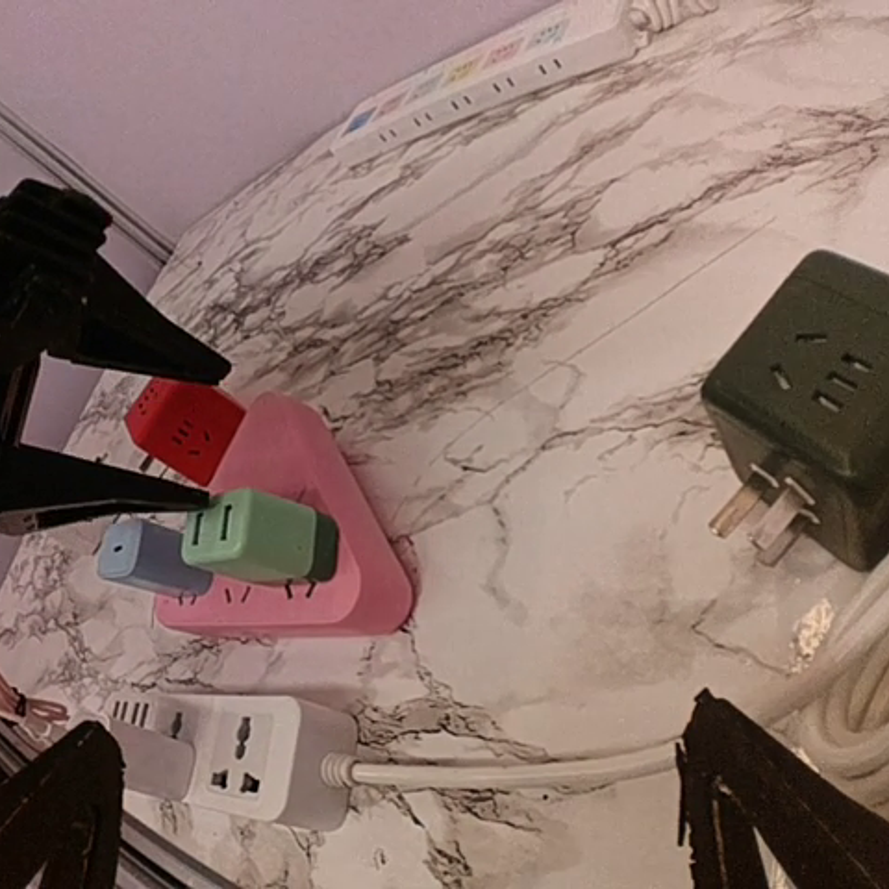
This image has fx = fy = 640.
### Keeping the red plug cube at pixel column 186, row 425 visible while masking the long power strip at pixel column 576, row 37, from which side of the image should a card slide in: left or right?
Right.

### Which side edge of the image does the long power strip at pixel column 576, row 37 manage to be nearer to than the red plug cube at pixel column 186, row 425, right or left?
Right.

